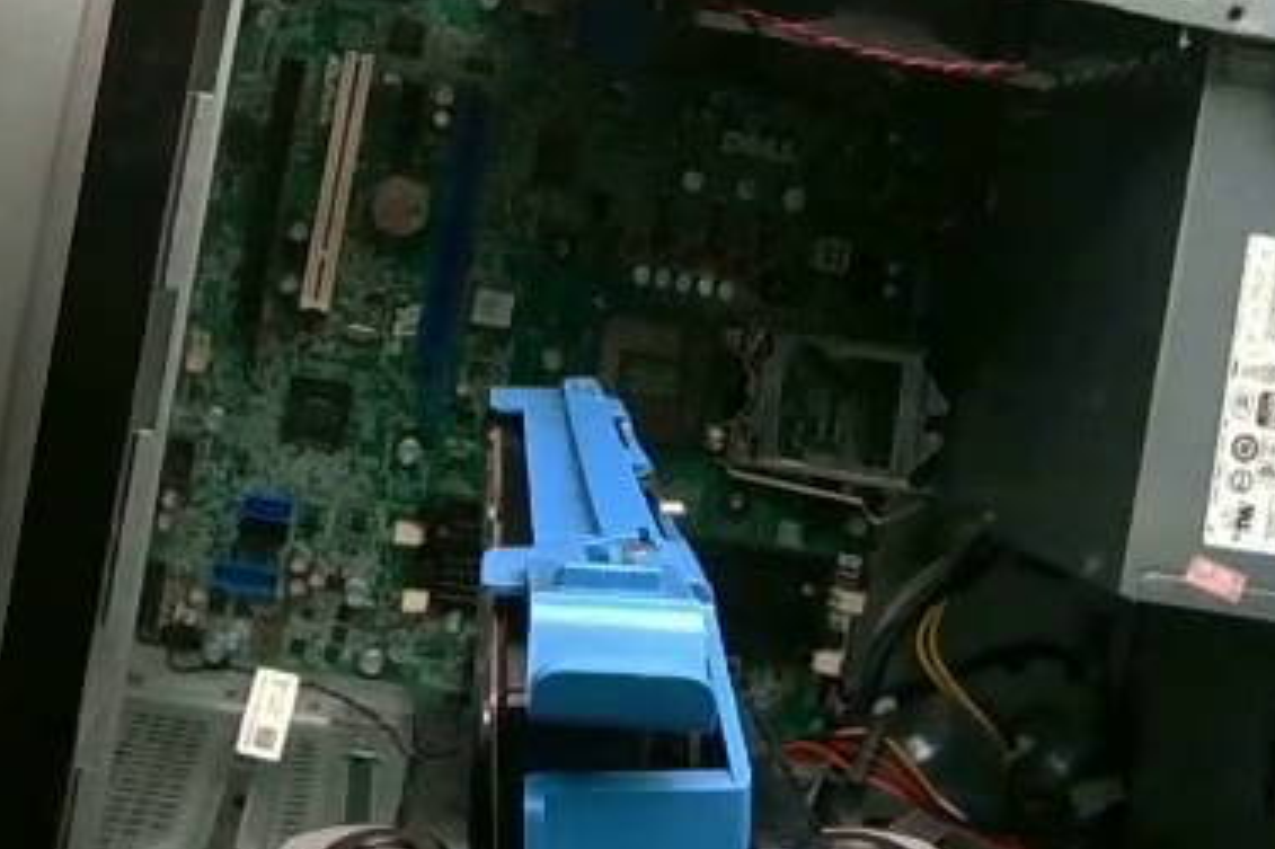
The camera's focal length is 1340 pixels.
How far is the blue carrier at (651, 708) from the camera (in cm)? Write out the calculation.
Physical size ≈ 1.9 cm
Endpoints: (524, 720), (736, 701)
Apparent size = √((736 - 524)² + (720 - 701)²) = 213 px
Distance from the camera = focal length · physical size / apparent size = 1340 · 1.9 / 213 = 12.0 cm
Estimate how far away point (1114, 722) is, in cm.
47.4
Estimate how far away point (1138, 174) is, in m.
0.352
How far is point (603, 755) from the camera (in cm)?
12.2
